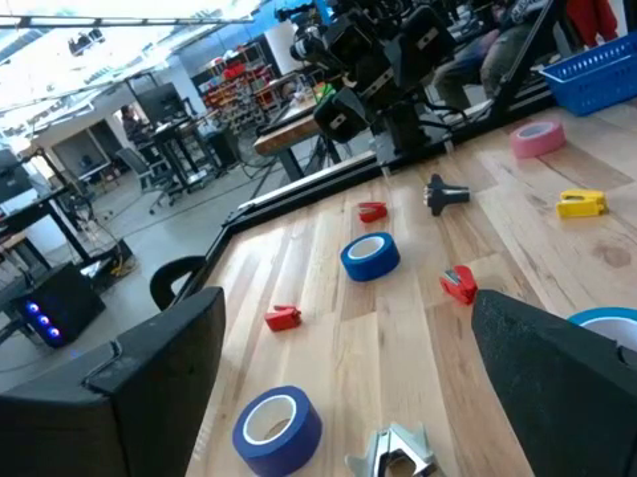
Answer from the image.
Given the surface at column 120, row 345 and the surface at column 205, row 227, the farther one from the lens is the surface at column 205, row 227.
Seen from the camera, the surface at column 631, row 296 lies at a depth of 1.0 ft.
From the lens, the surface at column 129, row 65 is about 16.5 ft away.
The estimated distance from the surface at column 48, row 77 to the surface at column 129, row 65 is 2.9 ft.
